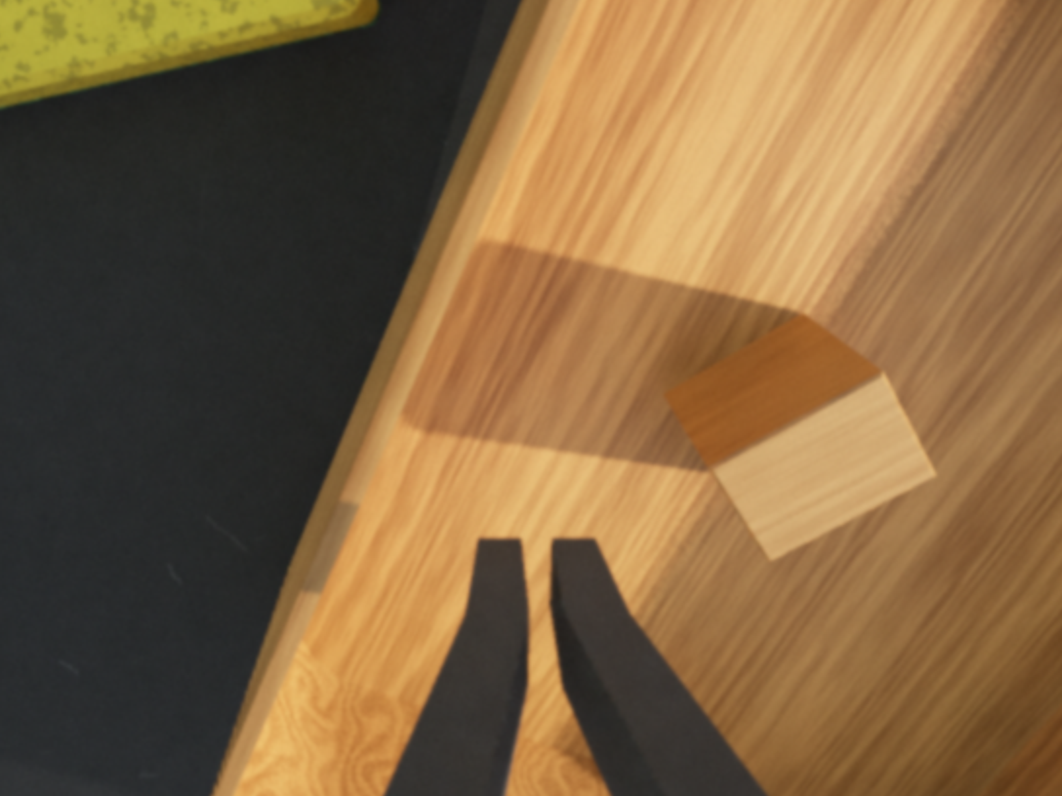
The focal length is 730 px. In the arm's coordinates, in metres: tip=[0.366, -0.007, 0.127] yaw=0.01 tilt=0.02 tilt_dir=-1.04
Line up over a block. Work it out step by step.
Block: at (799, 434)
Spot straight below the gripper: (509, 392)
Offset right in the image ≈ 0.055 m
Offset up in the image ≈ 0.007 m (measured in the arm's xy plane; from this camera angle, the point appears below the landing spot)
Image right, in the arm's axes = (cos(yaw), sin(yaw)) = (cos(0.01), sin(0.01)) = (1.000, 0.010)
Image up, in the arm's axes = (-sin(yaw), cos(yaw)) = (-0.010, 1.000)
Move = offset right * image right + offset up * image up = 0.055 * (1.000, 0.010) + 0.007 * (-0.010, 1.000) = (0.055, 0.008) m
New position = tip + move = (0.366, -0.007) + (0.055, 0.008) = (0.421, 0.001) m
Distance to move = sqrt(0.055^2 + 0.008^2) = 0.056 m
Lined up before the move (within 0.02 m)? 0.056 >= 0.02, so no
